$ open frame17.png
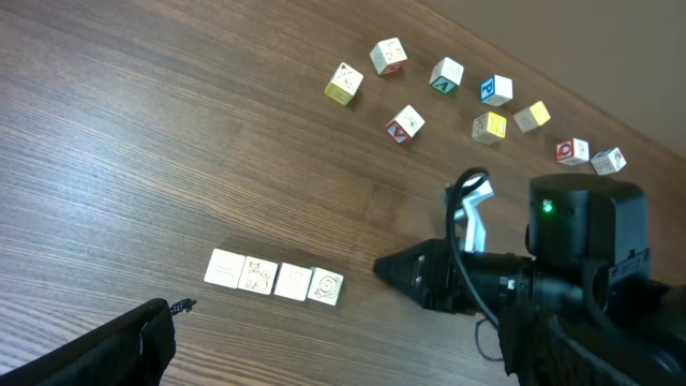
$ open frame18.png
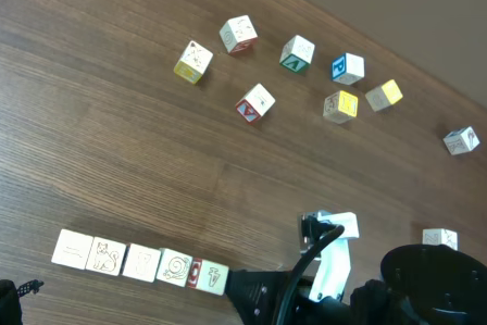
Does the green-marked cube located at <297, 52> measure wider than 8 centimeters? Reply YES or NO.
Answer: NO
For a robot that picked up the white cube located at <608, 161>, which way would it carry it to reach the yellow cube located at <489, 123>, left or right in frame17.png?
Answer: Left
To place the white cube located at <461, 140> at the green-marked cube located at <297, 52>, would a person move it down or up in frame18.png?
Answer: Up
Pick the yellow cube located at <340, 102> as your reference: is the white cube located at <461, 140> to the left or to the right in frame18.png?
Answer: Right
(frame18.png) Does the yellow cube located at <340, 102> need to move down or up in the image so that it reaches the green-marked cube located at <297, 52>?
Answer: Up
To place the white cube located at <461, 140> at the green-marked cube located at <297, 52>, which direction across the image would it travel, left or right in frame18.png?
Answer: Left
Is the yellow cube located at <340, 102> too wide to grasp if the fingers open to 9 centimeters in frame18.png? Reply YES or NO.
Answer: NO
